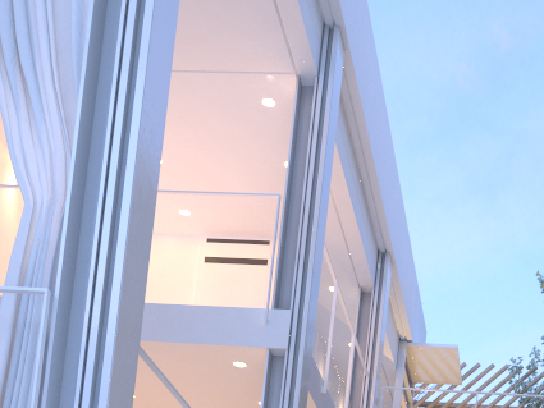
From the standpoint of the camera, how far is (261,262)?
634 centimetres

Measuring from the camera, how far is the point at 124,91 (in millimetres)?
2939

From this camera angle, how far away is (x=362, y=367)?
6.57m

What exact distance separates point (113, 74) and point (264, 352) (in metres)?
1.84

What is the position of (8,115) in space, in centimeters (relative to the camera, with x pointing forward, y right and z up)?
(312, -65, 18)

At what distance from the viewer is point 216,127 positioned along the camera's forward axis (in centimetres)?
560

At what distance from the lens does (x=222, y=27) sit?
5014 mm

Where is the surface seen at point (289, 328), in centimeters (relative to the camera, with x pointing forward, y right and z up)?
(464, 6, -46)

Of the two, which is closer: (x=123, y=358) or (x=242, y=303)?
(x=123, y=358)

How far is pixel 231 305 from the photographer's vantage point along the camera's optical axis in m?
6.26

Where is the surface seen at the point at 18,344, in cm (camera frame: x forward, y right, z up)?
(283, -63, -33)

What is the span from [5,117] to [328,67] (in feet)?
7.52

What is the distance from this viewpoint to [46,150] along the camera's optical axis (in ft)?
9.99

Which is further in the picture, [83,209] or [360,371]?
[360,371]

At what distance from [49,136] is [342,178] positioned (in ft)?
9.35

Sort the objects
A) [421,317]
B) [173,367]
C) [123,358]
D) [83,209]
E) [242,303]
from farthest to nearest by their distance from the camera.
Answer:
[421,317]
[242,303]
[173,367]
[83,209]
[123,358]

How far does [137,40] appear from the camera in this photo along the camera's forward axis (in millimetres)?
3026

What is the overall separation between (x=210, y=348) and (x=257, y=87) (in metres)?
1.18

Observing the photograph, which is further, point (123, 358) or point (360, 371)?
point (360, 371)

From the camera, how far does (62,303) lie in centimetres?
274

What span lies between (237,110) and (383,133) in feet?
3.69

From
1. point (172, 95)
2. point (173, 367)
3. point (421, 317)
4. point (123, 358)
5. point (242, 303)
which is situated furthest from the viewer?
point (421, 317)

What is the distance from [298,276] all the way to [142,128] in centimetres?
193
